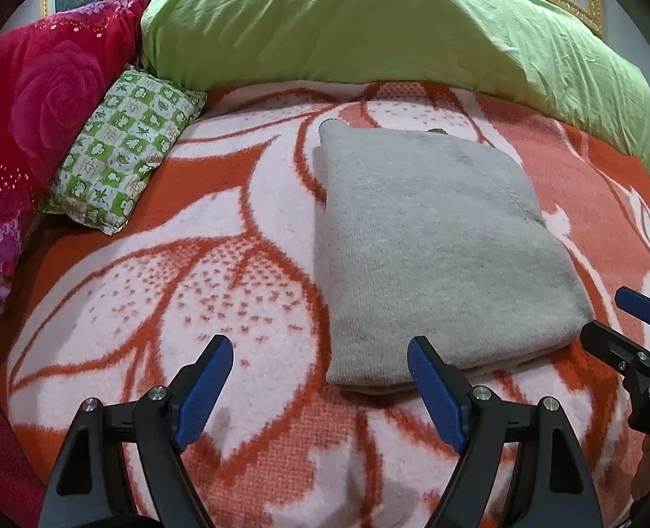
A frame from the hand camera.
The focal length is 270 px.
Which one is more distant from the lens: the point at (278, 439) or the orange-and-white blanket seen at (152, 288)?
It's the orange-and-white blanket seen at (152, 288).
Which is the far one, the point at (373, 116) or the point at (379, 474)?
Probably the point at (373, 116).
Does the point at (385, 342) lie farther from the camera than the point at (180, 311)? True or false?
False
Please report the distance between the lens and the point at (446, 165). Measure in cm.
Around 23.0 centimeters.
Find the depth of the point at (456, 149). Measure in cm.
Looks like 24.2 centimeters.
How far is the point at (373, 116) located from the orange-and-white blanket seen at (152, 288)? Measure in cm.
About 38.0 centimeters.
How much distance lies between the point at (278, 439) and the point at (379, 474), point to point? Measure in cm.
It comes to 7.1 centimeters.
